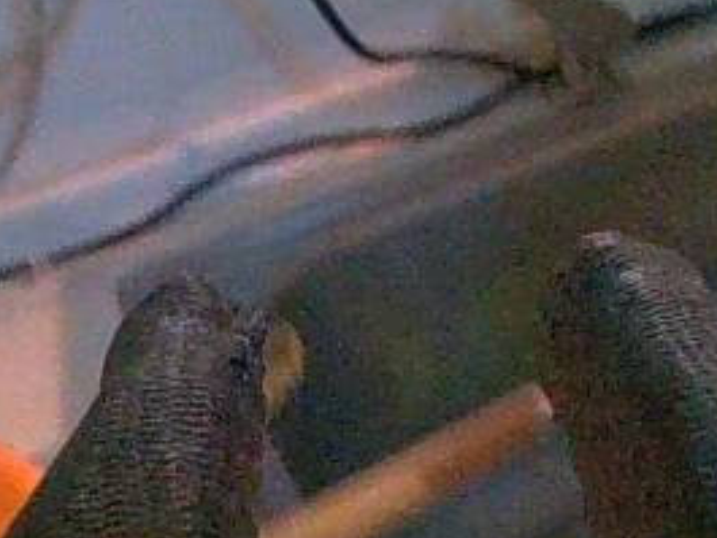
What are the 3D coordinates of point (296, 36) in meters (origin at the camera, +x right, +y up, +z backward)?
(-0.031, 0.116, -0.546)

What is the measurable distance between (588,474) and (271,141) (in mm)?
475

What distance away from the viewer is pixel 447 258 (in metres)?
0.497

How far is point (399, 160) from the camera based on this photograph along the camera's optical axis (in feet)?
1.755

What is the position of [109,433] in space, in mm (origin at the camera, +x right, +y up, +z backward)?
(-17, -12, -75)

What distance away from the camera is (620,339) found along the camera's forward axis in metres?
0.086

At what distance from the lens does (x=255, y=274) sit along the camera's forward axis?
463 millimetres

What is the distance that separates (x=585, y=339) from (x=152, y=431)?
0.123 ft

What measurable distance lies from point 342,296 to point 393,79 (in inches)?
5.72

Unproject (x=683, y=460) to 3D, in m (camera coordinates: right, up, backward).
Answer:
(0.021, -0.013, -0.072)

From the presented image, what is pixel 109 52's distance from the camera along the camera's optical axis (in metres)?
0.519

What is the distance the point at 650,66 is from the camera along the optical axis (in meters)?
0.563

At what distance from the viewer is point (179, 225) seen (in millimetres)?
529

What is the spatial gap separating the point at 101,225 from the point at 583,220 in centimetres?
23.4

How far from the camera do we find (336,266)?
469 millimetres

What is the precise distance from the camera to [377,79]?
0.560 m

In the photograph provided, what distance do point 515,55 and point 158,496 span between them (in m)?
0.519

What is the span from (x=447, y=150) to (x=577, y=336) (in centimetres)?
44.6
